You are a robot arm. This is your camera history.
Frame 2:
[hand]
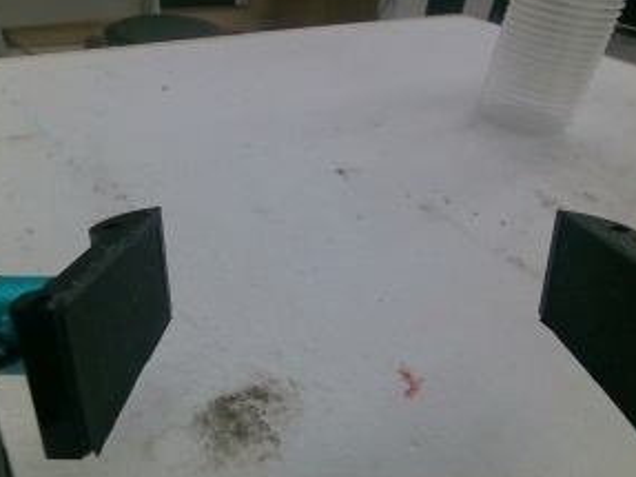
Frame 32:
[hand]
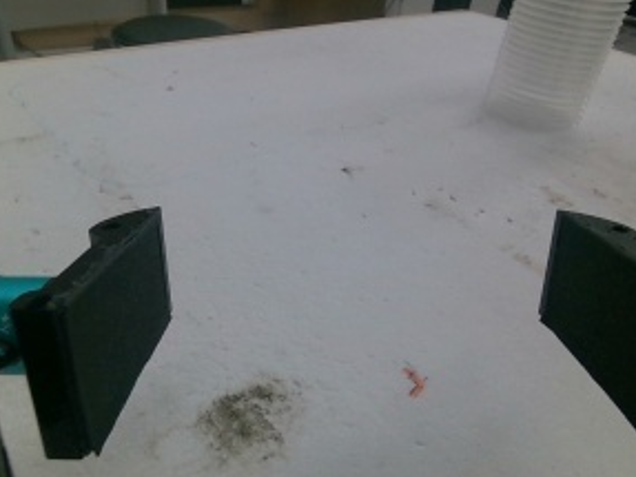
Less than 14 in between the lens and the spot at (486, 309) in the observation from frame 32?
yes
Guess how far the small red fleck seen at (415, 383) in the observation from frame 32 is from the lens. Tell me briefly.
Roughly 6.2 in from the viewpoint.
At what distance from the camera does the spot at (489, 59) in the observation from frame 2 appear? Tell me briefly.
Looks like 20.1 in.
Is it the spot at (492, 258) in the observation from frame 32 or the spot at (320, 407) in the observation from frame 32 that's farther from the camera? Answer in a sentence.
The spot at (492, 258) in the observation from frame 32 is further.
